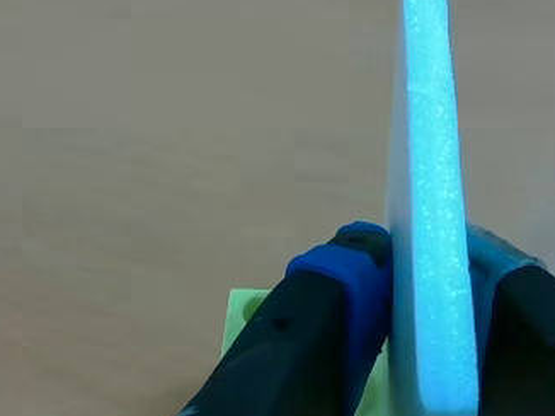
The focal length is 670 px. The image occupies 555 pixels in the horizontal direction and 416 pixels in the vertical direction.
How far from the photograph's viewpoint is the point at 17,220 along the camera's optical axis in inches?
7.67

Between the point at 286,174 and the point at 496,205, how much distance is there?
0.062m

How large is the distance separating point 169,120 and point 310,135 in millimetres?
44

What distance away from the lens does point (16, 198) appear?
0.652 feet

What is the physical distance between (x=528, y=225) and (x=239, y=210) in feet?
0.271

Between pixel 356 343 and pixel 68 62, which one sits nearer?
pixel 356 343

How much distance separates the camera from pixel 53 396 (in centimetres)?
16.8

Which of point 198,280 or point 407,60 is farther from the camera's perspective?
point 198,280

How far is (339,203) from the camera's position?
192 mm

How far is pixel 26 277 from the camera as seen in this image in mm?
185

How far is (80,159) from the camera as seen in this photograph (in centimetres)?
20.5

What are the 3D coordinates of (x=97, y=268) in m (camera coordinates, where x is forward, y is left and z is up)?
(0.185, 0.047, -0.016)

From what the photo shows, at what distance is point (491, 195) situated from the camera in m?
0.191

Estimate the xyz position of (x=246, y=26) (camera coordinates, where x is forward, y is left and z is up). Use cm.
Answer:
(23.1, 1.0, 6.1)

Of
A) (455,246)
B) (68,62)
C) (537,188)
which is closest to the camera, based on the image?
(455,246)

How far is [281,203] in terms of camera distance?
7.58 inches
